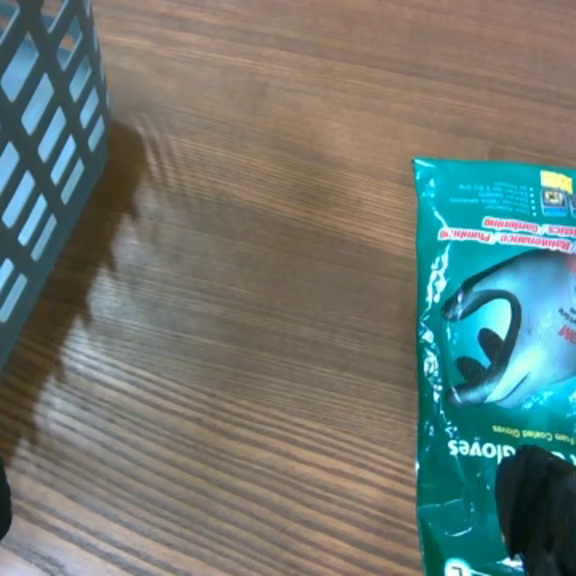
<question>Find the displacement vector from the gripper fingertips to the teal packet, in m, with components along the camera axes, x right, y down, z forward.</question>
<answer>(0.153, 0.005, 0.201)</answer>
